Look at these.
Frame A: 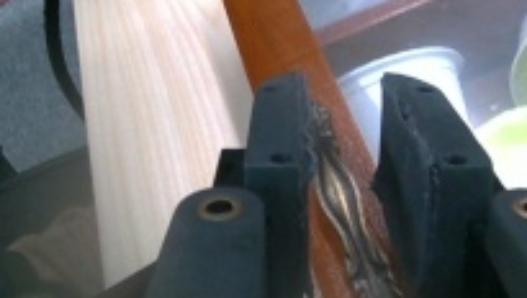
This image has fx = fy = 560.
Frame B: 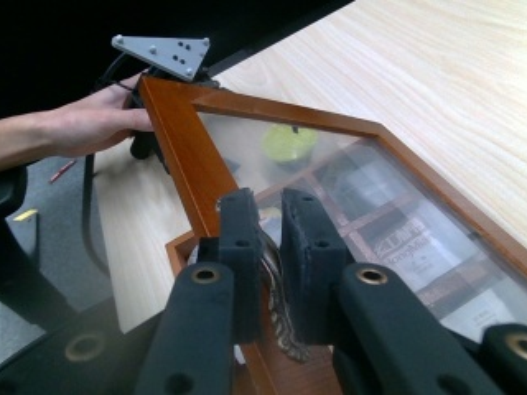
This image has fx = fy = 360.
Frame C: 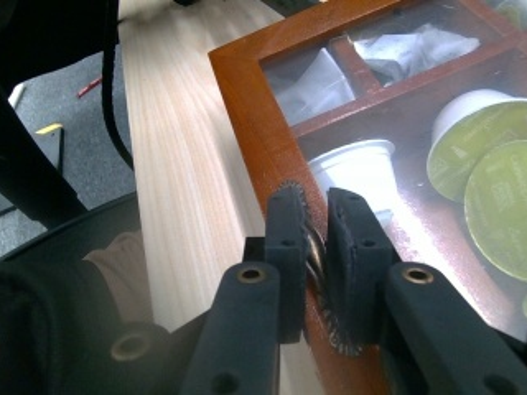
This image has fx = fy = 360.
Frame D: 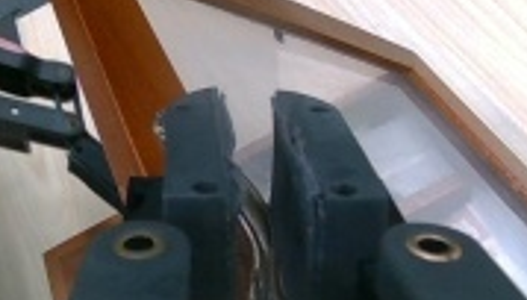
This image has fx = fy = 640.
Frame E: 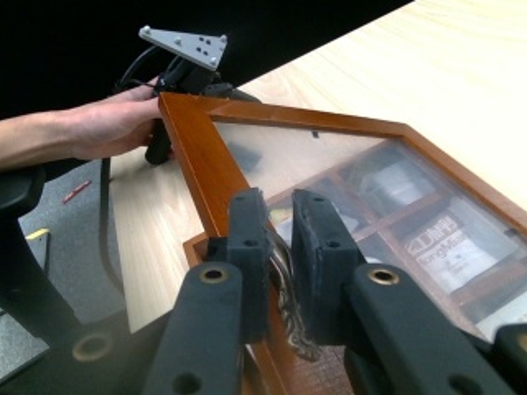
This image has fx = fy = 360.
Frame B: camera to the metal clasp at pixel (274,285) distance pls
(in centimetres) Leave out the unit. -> 10.4
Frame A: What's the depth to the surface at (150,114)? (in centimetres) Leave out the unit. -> 24.8
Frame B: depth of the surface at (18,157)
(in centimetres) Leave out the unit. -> 34.5
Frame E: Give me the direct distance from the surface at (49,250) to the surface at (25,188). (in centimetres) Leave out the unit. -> 125.0
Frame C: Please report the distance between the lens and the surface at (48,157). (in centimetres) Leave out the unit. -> 135.9
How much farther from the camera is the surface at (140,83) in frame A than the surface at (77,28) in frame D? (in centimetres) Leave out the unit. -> 9.5
